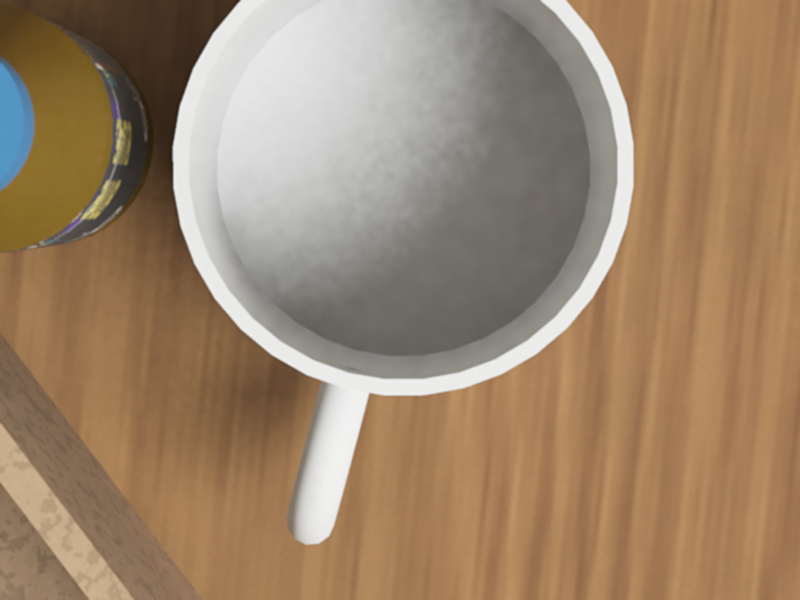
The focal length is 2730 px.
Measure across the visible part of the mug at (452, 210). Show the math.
Real size ≈ 8.7 cm
Endpoints: (214, 295), (632, 147)
Size in the image = √((632 − 214)² + (295 − 147)²) = 443 px
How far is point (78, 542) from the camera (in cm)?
55.1
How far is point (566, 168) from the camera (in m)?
0.619
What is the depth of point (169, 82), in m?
0.622
